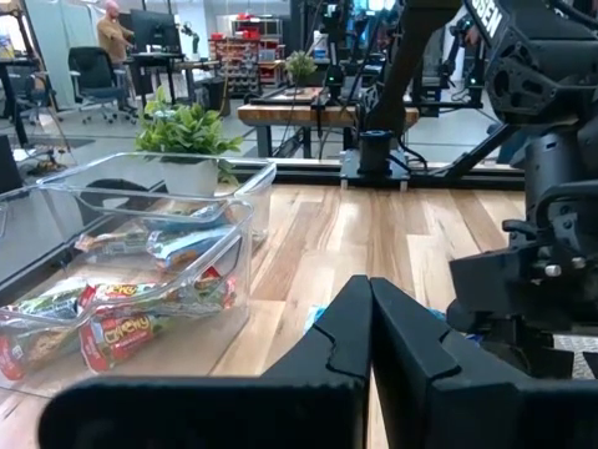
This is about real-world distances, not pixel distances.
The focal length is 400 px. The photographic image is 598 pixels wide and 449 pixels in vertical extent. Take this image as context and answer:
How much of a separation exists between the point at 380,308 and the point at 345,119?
1.73m

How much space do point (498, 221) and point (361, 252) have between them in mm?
232

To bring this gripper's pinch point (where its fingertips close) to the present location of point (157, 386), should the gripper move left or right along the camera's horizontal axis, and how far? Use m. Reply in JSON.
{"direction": "left", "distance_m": 0.033}

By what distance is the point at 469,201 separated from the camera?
0.66 metres

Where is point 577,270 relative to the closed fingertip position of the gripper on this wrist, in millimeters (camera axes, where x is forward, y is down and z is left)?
(91, 4, -127)

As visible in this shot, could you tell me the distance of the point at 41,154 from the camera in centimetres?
374.8

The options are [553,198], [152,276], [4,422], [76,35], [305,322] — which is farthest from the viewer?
[76,35]

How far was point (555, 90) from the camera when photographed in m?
0.22

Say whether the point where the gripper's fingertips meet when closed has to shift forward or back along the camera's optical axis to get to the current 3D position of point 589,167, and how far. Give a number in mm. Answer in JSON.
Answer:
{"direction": "forward", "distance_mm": 103}

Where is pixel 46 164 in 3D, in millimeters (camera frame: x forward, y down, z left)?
(3708, -523, 2172)

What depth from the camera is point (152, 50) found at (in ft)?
14.93

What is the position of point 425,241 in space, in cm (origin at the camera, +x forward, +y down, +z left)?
(52.7, 2.3, -17.0)

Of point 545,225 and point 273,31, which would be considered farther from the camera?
point 273,31

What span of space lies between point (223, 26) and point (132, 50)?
0.99 meters

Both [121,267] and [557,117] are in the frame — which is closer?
[557,117]

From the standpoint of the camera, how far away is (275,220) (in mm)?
612

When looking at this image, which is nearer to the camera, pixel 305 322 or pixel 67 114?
pixel 305 322

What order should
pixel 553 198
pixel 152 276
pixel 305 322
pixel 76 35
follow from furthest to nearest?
1. pixel 76 35
2. pixel 152 276
3. pixel 305 322
4. pixel 553 198

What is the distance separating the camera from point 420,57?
54.9 cm

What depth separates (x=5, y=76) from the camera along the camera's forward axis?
362.7 centimetres

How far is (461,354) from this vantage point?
61mm

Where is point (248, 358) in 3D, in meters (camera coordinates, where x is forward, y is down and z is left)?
(0.340, 0.112, 0.041)

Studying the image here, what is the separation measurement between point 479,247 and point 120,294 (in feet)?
1.35

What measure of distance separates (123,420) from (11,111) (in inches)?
179.67

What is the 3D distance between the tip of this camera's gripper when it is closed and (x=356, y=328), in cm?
3.7

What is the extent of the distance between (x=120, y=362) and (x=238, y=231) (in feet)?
0.47

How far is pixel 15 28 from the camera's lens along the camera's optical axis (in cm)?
413.5
